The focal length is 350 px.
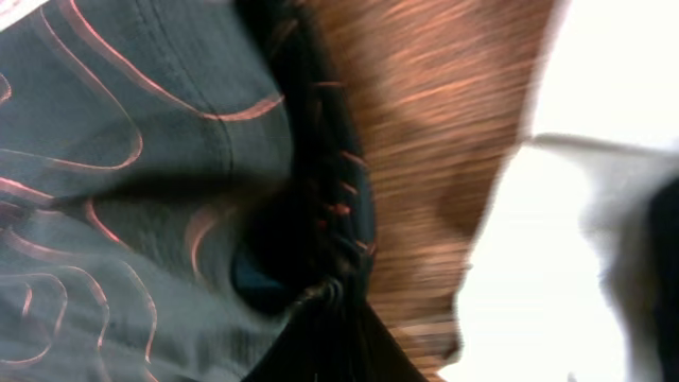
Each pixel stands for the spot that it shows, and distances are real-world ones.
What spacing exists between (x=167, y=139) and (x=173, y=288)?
1.92 inches

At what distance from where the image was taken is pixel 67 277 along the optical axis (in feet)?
0.38

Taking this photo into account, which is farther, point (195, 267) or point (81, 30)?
point (195, 267)

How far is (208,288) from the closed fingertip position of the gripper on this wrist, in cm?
3.8

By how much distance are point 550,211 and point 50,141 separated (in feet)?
0.40

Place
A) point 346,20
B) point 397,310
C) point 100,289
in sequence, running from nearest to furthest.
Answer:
point 346,20, point 397,310, point 100,289

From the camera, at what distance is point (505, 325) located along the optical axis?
79 mm

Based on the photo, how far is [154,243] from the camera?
99mm

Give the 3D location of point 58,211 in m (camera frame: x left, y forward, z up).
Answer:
(0.084, 0.104, -0.007)

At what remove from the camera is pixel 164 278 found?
0.10 meters

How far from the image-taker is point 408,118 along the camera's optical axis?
67 mm

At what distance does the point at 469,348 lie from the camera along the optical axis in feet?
0.28

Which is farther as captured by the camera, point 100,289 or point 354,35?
point 100,289

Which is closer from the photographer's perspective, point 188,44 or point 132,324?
point 188,44

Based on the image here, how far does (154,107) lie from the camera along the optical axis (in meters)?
0.08

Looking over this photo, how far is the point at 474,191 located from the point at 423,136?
1.6 centimetres

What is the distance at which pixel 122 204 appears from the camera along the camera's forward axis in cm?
9.7

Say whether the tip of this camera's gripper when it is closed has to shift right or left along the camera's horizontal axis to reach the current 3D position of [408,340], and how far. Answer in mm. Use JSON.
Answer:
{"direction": "right", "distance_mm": 20}

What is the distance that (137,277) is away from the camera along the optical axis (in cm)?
10.8

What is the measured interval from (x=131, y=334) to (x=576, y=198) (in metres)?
0.14

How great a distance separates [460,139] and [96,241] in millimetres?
109

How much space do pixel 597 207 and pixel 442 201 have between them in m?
0.03

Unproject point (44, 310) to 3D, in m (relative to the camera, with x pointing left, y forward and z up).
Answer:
(0.110, 0.128, -0.045)

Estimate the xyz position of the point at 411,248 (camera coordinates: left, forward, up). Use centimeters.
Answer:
(-1.7, 8.0, -1.4)

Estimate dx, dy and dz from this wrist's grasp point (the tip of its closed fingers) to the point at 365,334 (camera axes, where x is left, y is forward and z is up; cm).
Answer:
(-0.6, -2.4, 0.5)

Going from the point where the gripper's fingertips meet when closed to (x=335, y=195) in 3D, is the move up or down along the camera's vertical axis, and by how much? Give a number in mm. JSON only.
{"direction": "up", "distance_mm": 33}

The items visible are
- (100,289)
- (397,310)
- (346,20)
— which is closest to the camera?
(346,20)
